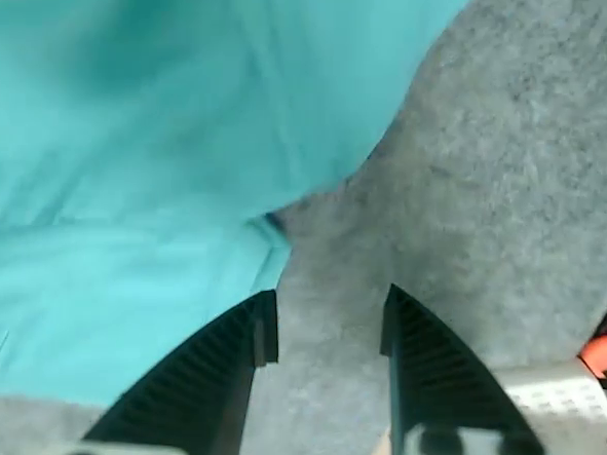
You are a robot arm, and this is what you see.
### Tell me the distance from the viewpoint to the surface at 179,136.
Its depth is about 6.3 inches.

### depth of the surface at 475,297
The depth is 7.9 inches.

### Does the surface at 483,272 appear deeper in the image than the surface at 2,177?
Yes.

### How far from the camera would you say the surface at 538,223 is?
Approximately 7.4 inches.

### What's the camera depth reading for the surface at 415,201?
Somewhere near 7.1 inches.

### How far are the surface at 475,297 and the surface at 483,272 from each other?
Looks like 0.5 inches.

